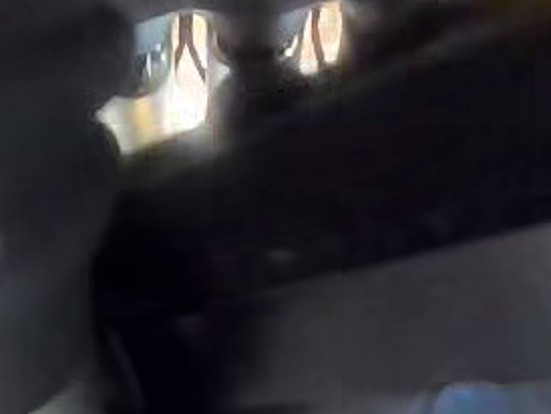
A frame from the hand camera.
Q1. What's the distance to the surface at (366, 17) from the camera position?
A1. The camera is 170 mm from the surface at (366, 17).

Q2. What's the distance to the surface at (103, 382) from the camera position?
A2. The camera is 117 mm from the surface at (103, 382).

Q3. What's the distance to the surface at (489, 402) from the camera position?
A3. The camera is 122 mm from the surface at (489, 402).

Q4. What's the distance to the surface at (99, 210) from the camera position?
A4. The camera is 84 mm from the surface at (99, 210).

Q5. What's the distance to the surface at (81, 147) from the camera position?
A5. The camera is 77 mm from the surface at (81, 147).

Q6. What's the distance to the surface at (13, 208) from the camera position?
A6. The camera is 70 mm from the surface at (13, 208).

